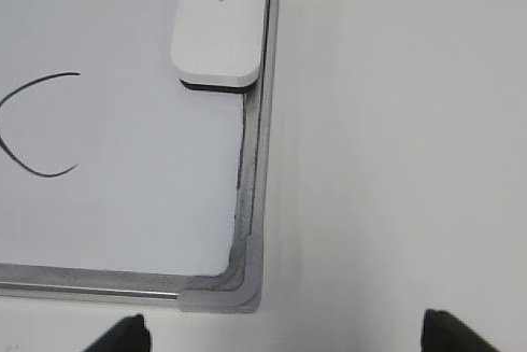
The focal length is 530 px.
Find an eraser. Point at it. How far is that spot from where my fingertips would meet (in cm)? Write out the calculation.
Where the fingertips would meet: at (284, 349), depth ~ 12.1 cm
Eraser: at (219, 41), depth ~ 37.4 cm
Ahead = object depth - fingertip depth = 37.4 - 12.1 = 25.3 cm
Right of the fingertips ~ -4.8 cm
Down from the fingertips ~ -16.5 cm
Total distance = sqrt(ahead**2 + right**2 + down**2) = sqrt(25.3**2 + (-4.8)**2 + (-16.5)**2) = 30.6 cm
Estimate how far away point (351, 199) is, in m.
0.360
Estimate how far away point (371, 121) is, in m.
0.386
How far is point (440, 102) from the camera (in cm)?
39.6
